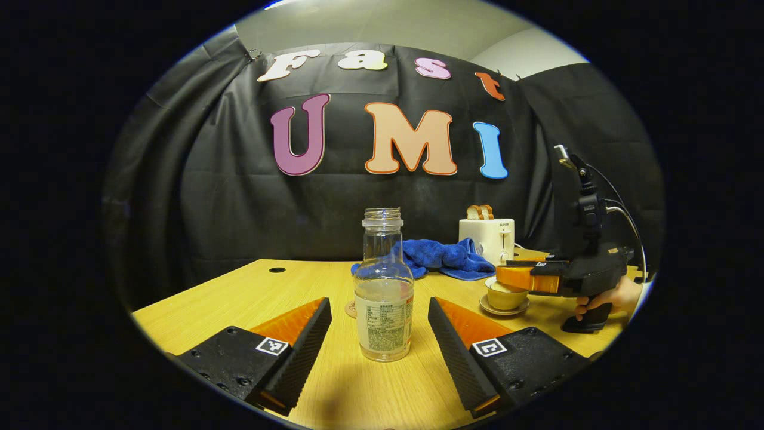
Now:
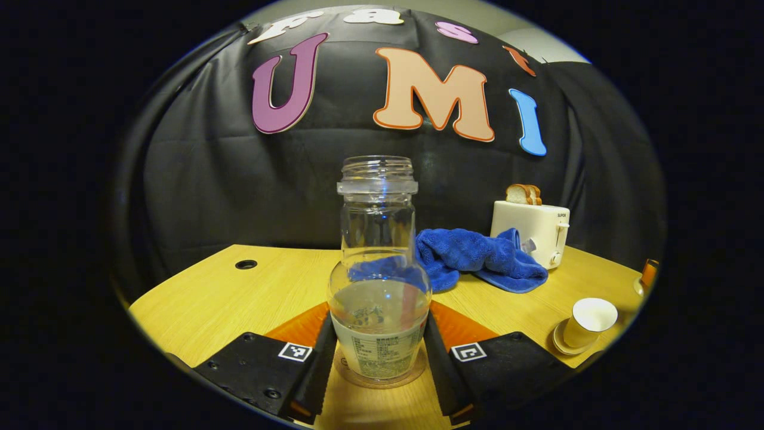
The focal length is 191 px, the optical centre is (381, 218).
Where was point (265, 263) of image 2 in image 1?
[291, 269]
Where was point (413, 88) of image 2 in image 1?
[392, 140]
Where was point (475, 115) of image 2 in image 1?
[440, 154]
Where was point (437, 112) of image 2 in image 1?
[410, 157]
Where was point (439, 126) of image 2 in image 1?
[412, 168]
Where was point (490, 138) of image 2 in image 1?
[453, 172]
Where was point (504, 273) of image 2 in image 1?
[457, 267]
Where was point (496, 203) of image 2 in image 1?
[460, 220]
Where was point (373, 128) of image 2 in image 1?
[365, 173]
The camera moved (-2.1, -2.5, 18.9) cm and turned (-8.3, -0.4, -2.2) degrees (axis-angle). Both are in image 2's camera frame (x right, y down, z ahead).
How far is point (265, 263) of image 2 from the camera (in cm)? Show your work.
In image 1: (291, 269)
Lens distortion: too large to triangulate
Depth ≈ 36.7 cm
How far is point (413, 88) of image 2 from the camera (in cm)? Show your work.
In image 1: (392, 140)
Lens distortion: too large to triangulate
Depth ≈ 35.9 cm
